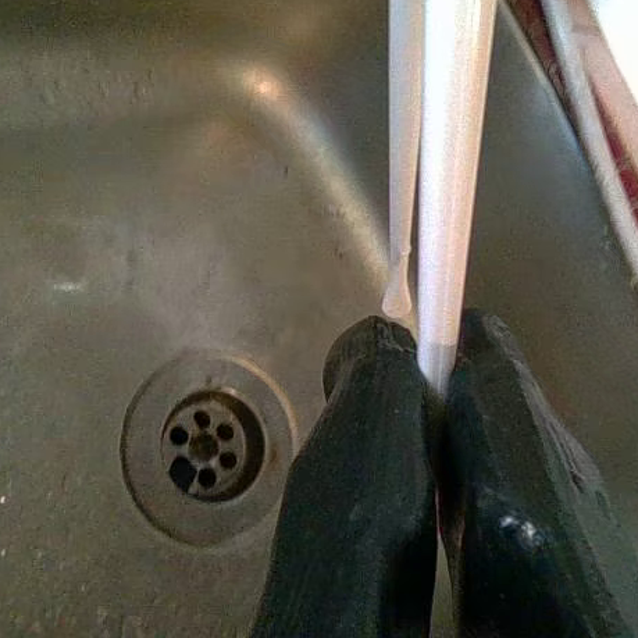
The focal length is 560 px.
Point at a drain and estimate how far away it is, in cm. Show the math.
Position in the image: (207, 442)
Edges: (176, 538), (234, 359)
Span in pixels = √((234 − 176)² + (538 − 359)²) = 188 px
Actual span ≈ 8.3 cm
Distance from the camera = focal length × actual span ÷ span in pixels = 560 × 8.3 ÷ 188 = 24.7 cm
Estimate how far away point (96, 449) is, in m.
0.234
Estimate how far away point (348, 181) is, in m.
0.323
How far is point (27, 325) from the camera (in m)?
0.229
